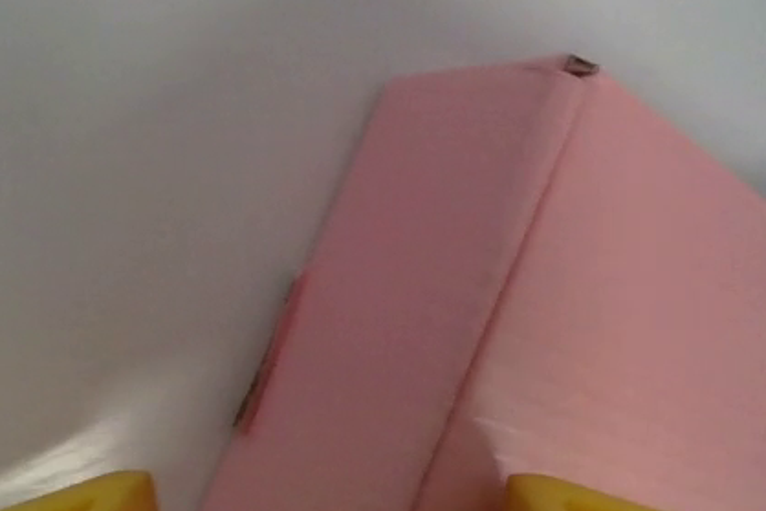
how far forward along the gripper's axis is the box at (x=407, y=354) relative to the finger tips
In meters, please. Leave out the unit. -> 0.012
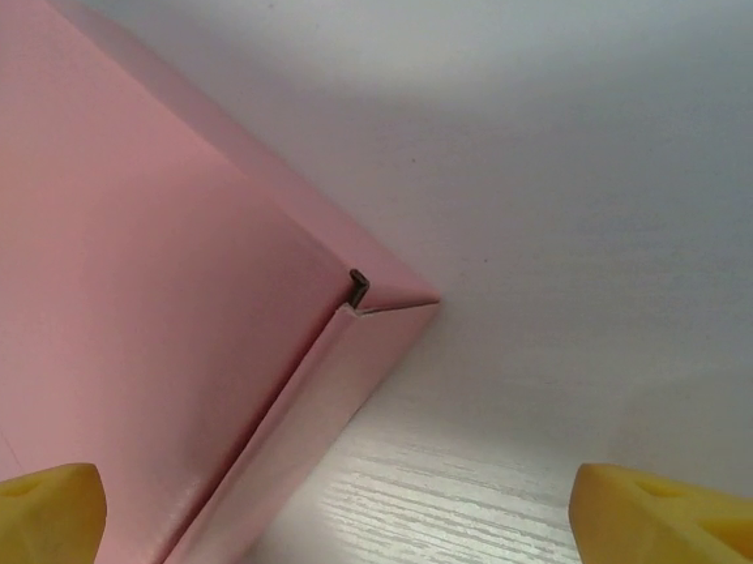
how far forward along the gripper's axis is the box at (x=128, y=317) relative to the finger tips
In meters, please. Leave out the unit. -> 0.035
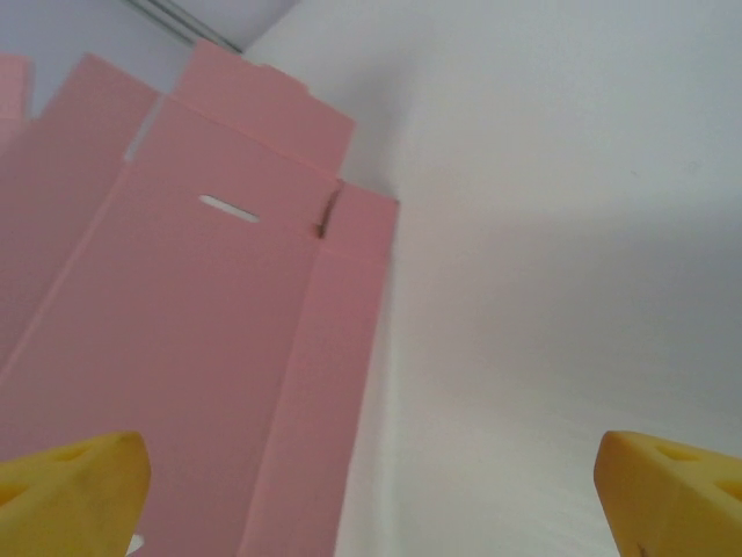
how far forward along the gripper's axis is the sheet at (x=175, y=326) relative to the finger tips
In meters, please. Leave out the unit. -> 0.097
